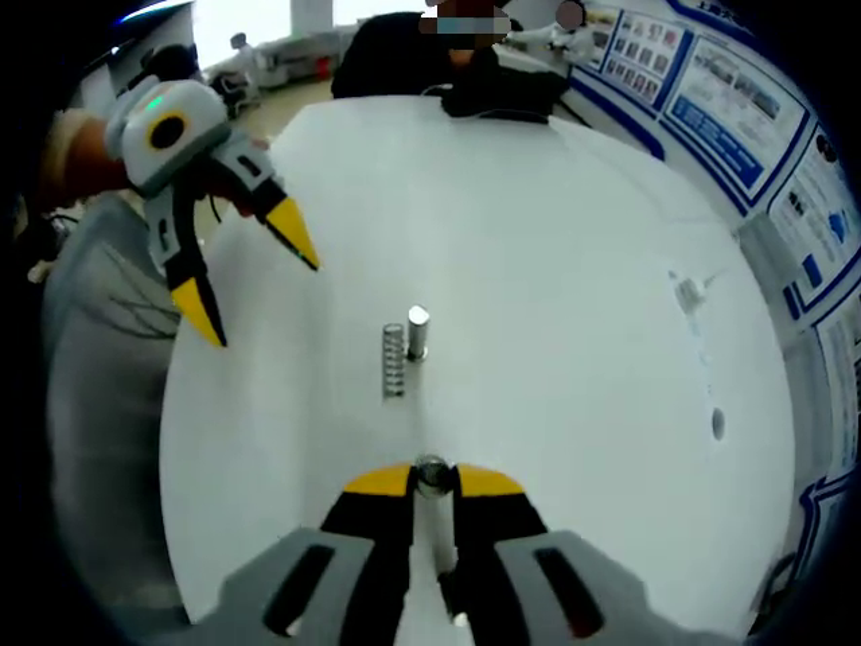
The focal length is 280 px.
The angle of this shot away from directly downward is 27 degrees.
